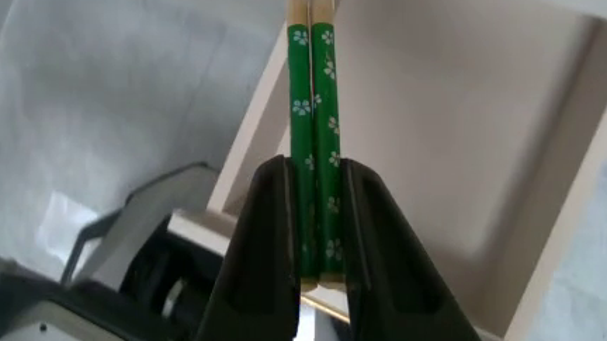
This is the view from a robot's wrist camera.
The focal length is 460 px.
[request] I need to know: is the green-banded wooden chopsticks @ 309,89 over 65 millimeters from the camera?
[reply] yes
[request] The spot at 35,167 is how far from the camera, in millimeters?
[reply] The spot at 35,167 sits about 1132 millimeters away.
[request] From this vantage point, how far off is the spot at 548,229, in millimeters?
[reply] Close to 480 millimeters.
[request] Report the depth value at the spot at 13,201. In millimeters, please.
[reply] It's roughly 1148 millimeters from the lens.
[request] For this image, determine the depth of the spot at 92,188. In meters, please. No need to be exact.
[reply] Close to 1.10 meters.
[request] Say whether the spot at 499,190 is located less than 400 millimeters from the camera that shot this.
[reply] no
